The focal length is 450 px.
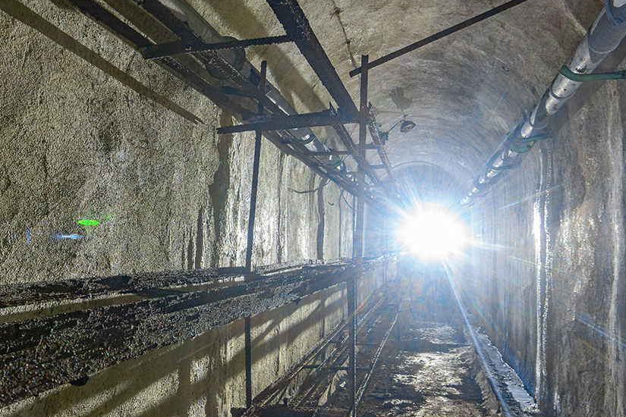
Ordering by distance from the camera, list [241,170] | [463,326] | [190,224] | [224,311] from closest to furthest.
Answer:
[224,311], [190,224], [241,170], [463,326]

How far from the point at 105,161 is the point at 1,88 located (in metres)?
0.70

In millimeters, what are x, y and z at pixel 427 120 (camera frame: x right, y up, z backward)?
(2263, 1744, -9593)

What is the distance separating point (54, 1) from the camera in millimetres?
2201

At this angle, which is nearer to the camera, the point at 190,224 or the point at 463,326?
the point at 190,224

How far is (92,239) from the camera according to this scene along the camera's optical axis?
93.1 inches

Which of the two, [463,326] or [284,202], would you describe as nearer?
[284,202]

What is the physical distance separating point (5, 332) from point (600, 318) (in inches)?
188

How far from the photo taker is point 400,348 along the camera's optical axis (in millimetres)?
10270

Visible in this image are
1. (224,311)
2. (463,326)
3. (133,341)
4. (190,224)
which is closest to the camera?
(133,341)

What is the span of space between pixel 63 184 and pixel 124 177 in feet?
1.68

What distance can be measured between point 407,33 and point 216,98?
118 inches

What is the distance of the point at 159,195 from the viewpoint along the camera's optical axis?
3038 mm

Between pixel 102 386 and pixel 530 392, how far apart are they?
6.34m

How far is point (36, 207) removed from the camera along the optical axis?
6.61 ft

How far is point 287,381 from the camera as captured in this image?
14.2 feet

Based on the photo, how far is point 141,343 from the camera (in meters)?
1.37

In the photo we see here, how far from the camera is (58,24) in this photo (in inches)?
87.2

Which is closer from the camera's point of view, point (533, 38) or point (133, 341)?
point (133, 341)

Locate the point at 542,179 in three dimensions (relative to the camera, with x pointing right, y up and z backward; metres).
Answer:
(3.10, 0.37, -6.63)

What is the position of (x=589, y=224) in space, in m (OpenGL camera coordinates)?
(2.66, -0.18, -4.73)

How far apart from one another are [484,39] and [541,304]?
3.56 metres

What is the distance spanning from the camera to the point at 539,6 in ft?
14.8
